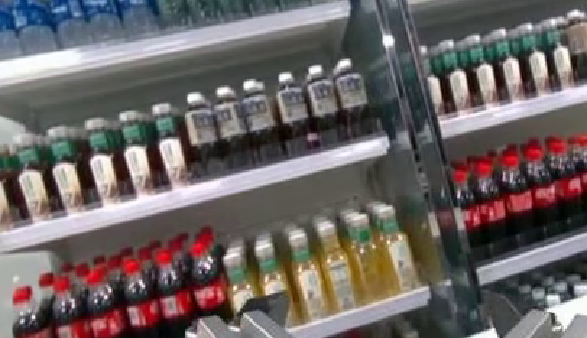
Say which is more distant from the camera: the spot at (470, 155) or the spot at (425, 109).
the spot at (470, 155)
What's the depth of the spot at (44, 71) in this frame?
113.7 cm
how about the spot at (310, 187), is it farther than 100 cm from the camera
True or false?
true
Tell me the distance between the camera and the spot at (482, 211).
109.9 cm
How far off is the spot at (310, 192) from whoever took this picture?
138.7 cm
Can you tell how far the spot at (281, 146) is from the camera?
113.1 cm
